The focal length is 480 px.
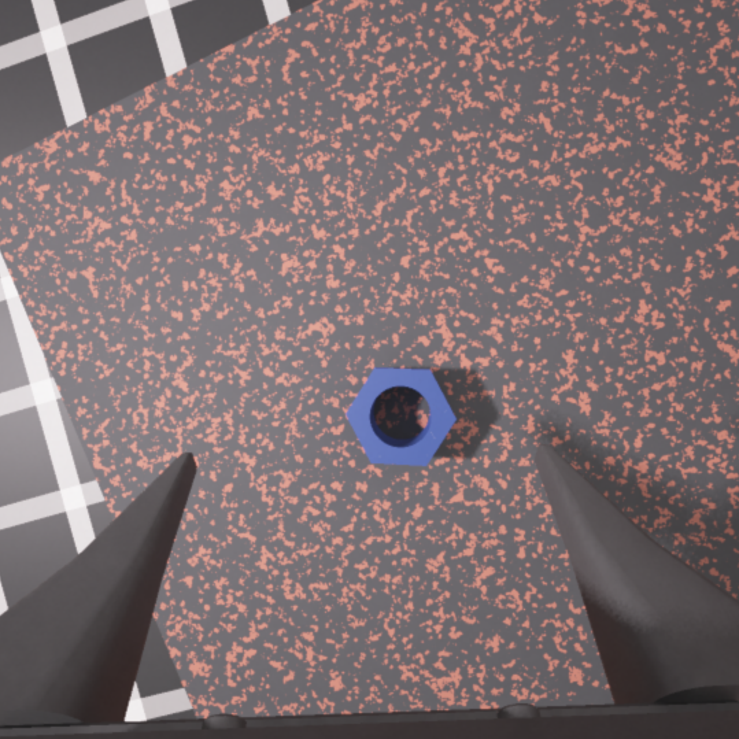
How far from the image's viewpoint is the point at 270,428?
0.219 metres

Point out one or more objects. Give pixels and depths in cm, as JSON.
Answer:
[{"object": "nut", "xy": [396, 446], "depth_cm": 19.6}]

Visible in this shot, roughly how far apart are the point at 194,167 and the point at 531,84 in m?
0.153

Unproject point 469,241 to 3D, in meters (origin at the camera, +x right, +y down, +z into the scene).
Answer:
(0.044, -0.056, 0.211)

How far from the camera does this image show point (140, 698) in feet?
0.744

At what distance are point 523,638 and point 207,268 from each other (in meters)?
0.216

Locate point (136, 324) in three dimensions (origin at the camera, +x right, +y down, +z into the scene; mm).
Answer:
(-107, -21, 225)

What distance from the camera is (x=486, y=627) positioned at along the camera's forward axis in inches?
8.34

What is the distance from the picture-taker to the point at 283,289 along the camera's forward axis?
21.8 cm

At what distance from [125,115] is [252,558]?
0.211m

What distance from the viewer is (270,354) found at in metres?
0.219

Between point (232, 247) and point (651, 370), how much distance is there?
0.191 metres

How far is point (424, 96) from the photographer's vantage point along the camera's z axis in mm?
212

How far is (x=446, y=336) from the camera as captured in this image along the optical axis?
0.695 feet

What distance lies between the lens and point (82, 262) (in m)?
0.227
